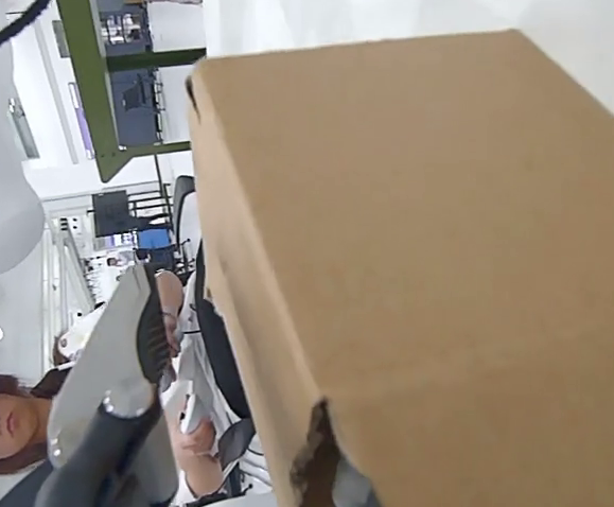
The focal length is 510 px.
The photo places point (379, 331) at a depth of 0.067 m.
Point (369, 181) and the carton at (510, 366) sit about 0.038 m from each other.
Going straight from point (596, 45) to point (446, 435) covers 0.093 m.
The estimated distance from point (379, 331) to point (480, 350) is 0.013 m.
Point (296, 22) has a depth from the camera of 0.280 m.
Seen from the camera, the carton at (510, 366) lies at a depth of 0.065 m.
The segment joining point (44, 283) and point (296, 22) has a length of 6.377 m.
